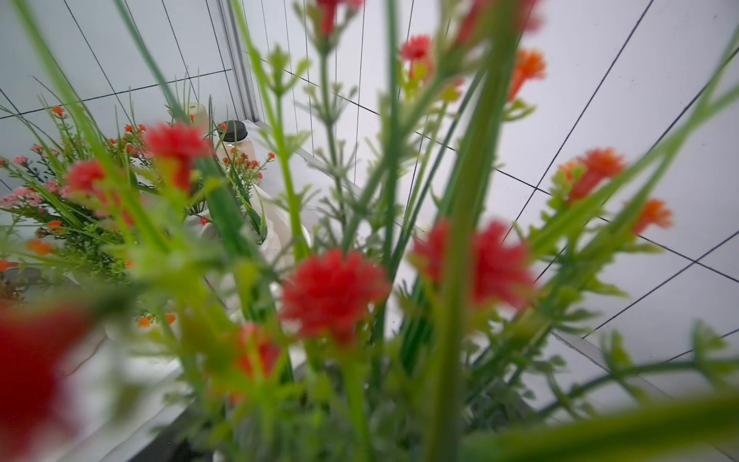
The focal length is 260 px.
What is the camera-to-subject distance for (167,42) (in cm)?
52.3

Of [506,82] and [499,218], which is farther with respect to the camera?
[499,218]

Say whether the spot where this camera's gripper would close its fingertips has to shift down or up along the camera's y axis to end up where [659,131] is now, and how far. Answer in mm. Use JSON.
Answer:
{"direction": "up", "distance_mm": 125}

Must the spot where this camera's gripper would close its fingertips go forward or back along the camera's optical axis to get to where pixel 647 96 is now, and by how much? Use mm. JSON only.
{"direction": "forward", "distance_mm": 110}

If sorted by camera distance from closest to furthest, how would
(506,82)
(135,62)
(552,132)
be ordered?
(506,82) < (552,132) < (135,62)

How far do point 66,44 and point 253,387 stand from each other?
69.5 centimetres

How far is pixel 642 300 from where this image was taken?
0.27m

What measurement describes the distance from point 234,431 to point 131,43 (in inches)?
27.31

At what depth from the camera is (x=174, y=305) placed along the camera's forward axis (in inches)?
1.52

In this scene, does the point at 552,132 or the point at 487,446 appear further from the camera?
the point at 552,132

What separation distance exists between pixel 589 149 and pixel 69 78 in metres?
0.78

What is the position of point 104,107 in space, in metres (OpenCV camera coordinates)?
(-0.497, -0.224, 0.503)

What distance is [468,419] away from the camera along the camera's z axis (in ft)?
0.25

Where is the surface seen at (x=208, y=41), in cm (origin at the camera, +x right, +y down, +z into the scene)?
(-33.2, -38.9, 56.9)

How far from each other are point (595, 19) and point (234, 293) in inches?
12.37

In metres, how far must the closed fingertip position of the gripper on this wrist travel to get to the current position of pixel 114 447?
0.28

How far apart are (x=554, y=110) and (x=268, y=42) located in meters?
0.49

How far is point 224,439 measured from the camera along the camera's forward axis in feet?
0.21

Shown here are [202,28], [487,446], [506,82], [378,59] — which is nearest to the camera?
[506,82]

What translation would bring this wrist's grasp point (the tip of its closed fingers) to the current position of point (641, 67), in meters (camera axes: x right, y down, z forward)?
(0.220, -0.169, 0.106)

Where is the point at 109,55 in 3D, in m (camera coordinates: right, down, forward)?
(-0.460, -0.301, 0.475)

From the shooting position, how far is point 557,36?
225mm

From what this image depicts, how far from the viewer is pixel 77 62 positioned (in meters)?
0.45

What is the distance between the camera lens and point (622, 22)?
7.79 inches

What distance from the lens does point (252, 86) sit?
65.3 centimetres

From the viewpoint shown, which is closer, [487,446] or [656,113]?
[487,446]

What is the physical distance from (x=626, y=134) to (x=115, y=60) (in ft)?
2.52
